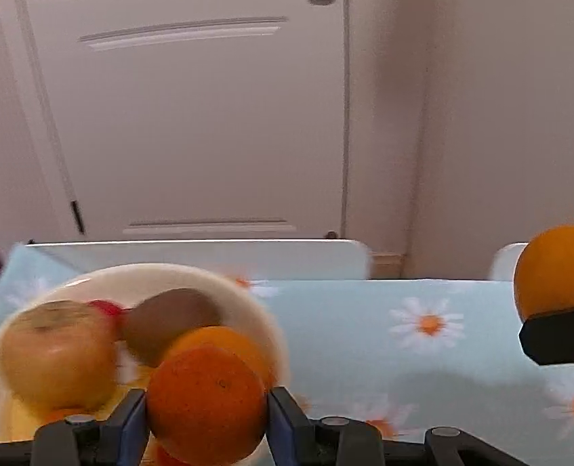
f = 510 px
is the point at column 467, row 341 behind the point at column 476, row 458 depth-wise
Answer yes or no.

Yes.

what depth is the point at column 485, row 410 at
Reply in plain English.

It's roughly 29.3 centimetres from the lens.

Work out whether the point at column 156, row 45 or the point at column 331, row 181 is the more distant one. Reply in plain English.

It would be the point at column 331, row 181.

What's the distance to the point at column 426, row 226 from the camera position? Reply in plain English.

The point at column 426, row 226 sits about 126.5 centimetres away.

What distance separates the point at column 10, row 114 from the camera? Reply in plain English.

It's 112.2 centimetres away.

